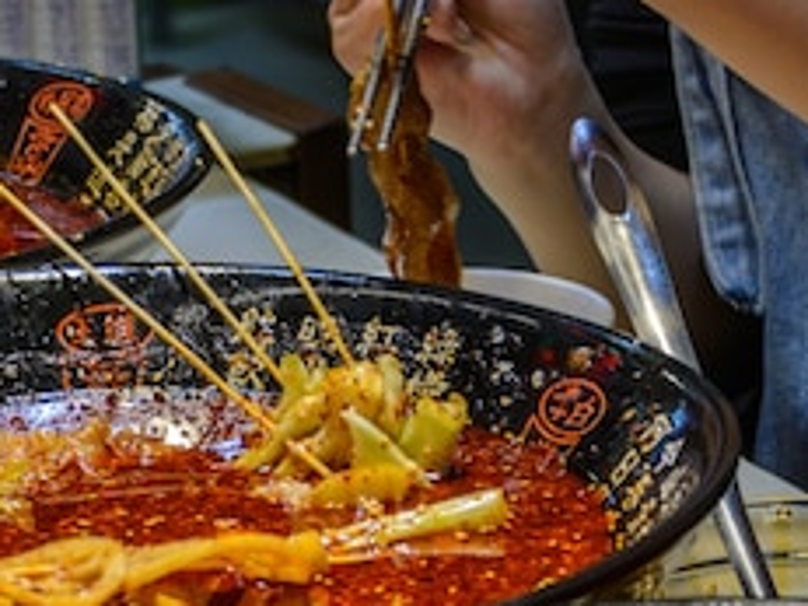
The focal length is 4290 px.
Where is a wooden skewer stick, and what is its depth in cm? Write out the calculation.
Position in the image: (278, 243)
Edges: (204, 124), (351, 362)
Apparent size = sqrt((351 - 204)**2 + (362 - 124)**2) = 280 px
Real size ~ 10.3 cm
Depth = focal length * real size / apparent size = 4290 * 10.3 / 280 = 157.8 cm
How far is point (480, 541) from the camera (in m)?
1.452
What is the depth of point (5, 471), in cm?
153.4
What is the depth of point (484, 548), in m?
1.449
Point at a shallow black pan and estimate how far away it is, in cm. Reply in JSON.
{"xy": [61, 359], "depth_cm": 162.5}
